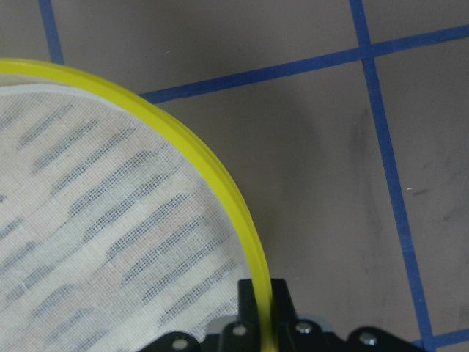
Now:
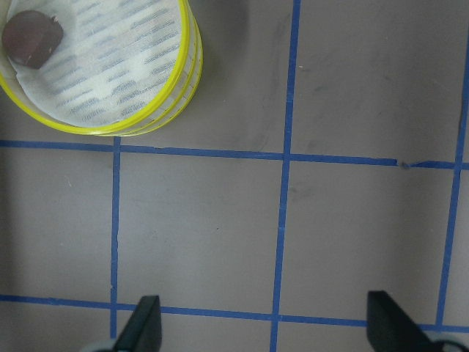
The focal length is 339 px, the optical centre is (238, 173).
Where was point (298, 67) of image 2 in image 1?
[406, 190]
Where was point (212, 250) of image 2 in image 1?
out of view
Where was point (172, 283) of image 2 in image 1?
out of view
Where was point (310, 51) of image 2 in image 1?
[418, 160]
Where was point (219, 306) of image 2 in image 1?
out of view
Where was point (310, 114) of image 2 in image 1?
[447, 261]
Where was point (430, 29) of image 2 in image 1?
out of view
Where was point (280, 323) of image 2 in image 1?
out of view
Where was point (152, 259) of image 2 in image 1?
out of view
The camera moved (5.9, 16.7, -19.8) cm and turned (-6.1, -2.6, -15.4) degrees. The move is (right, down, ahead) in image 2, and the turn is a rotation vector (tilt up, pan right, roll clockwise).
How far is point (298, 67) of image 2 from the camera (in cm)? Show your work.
In image 1: (406, 190)
Lens distortion: small
Corrected for the turn = (406, 190) rotated by (6.1, 2.6, 15.4) degrees = (418, 201)
Parallax in y = 201 - 67 = 134 px
Pixels from centre = 201 - 173 = 28 px
Depth = (focal length · move down - pixels from centre · move ahead) / parallax = (339 · 16.7 - 28 · (-19.8)) / 134 = (5661.3 - (-554.4)) / 134 = 6215.7 / 134 = 46.4 cm
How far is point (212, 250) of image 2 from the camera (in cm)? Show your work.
In image 1: out of view, so can't triangulate
Depth ≈ 49.4 cm
